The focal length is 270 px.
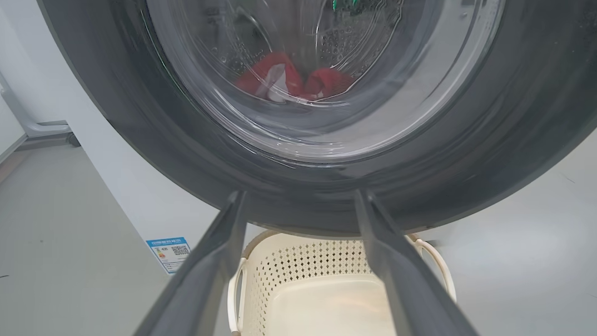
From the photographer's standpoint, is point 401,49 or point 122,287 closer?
point 401,49

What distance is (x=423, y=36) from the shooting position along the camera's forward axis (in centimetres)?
29.0

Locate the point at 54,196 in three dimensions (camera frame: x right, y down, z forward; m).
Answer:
(-0.661, 0.077, 0.714)

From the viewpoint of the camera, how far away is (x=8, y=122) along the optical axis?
2.528 feet

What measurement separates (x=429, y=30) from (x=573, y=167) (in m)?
0.746

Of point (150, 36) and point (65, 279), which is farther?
point (65, 279)

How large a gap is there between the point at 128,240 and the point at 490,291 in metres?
0.709

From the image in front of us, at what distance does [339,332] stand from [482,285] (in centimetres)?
26.5

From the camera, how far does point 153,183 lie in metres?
0.358

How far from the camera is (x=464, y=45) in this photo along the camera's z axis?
0.285 meters

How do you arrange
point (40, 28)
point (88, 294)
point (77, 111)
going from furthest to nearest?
point (88, 294)
point (77, 111)
point (40, 28)

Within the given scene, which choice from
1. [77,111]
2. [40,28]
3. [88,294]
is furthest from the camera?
[88,294]

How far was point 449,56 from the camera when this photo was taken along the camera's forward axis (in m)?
0.301

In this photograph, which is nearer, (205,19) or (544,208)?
(205,19)

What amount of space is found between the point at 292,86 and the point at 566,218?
66.9 cm

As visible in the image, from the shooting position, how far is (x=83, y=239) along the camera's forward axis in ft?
1.960

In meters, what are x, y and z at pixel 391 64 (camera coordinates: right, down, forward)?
(0.112, -0.125, 0.322)

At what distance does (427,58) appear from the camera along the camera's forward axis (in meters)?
0.306

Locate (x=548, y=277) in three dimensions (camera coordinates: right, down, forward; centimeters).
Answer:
(44.8, 19.6, 48.1)

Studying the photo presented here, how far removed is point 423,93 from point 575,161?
0.741 meters

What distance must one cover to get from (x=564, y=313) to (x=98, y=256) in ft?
2.818

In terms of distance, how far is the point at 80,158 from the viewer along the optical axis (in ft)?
2.729

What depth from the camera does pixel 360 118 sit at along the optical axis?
0.347 m
